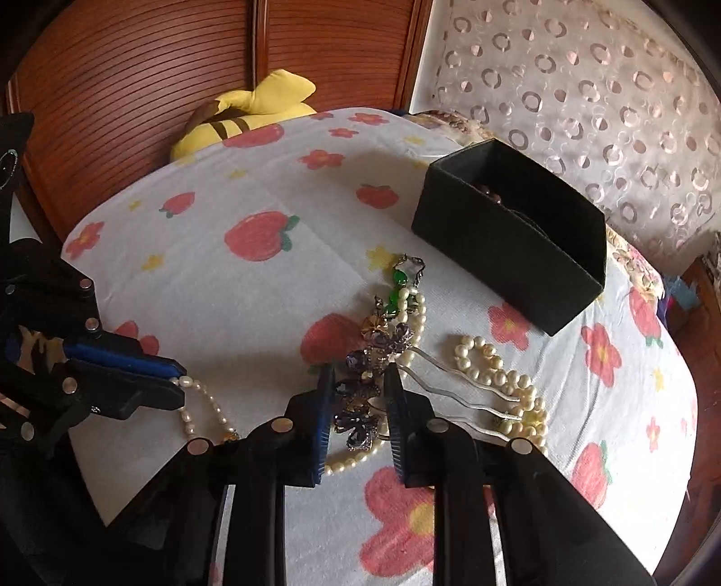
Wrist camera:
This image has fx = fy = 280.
Input: Depth-wise, which is further back, pixel [246, 254] or pixel [406, 448]?
Output: Pixel [246, 254] lies farther out.
Input: ok so pixel [580, 371] and pixel [549, 428], which one is further away from the camera in this shot
Output: It's pixel [580, 371].
Input: Is pixel [193, 120] further back in the scene than pixel [214, 151]? Return a boolean.
Output: True
Input: Quick one: depth of pixel [531, 423]?
Output: Pixel [531, 423] sits about 0.119 m away.
Input: What is the true 3D distance from pixel [531, 423] to pixel [193, 120]?
Output: 0.683 m
Input: Distance from pixel [246, 254] to pixel [406, 448]?
Output: approx 0.150 m
Input: Compute the norm of the vector from pixel [580, 371] to pixel [214, 151].
Output: The distance is about 0.402 m.
